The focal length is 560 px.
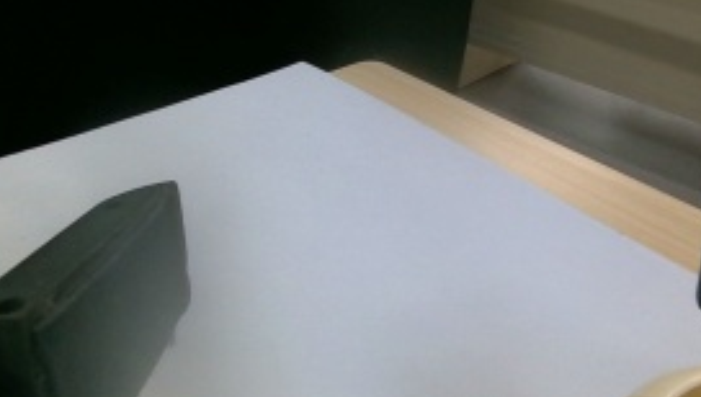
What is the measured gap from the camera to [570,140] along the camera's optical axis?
5.740ft

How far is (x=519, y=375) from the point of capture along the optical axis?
297mm

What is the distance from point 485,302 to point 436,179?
0.434ft

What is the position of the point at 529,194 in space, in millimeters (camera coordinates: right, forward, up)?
(139, 424, 3)

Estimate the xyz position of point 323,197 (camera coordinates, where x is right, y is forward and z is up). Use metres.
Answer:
(-0.020, 0.430, 0.002)

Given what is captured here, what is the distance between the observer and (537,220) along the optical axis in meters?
0.399

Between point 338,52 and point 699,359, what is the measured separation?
3.188ft

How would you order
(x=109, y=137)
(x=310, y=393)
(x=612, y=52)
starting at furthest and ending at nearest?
(x=612, y=52) > (x=109, y=137) > (x=310, y=393)

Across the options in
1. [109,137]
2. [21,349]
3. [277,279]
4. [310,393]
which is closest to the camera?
[21,349]

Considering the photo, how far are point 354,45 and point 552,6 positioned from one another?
0.713 metres

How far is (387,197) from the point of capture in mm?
427

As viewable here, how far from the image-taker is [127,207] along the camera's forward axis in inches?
3.11

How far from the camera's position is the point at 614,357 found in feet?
0.995

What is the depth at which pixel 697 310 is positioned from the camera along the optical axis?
1.068 ft

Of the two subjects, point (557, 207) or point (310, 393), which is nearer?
point (310, 393)

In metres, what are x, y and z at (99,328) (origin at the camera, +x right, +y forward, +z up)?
(-0.028, 0.067, -0.015)

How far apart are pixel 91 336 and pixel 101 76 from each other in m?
0.881

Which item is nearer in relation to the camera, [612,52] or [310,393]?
[310,393]

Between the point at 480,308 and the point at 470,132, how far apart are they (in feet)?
0.801

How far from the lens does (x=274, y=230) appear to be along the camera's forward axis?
400 millimetres

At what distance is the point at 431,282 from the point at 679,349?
146mm

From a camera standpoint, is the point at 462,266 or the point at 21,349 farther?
the point at 462,266

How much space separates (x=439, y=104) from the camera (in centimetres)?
59.0
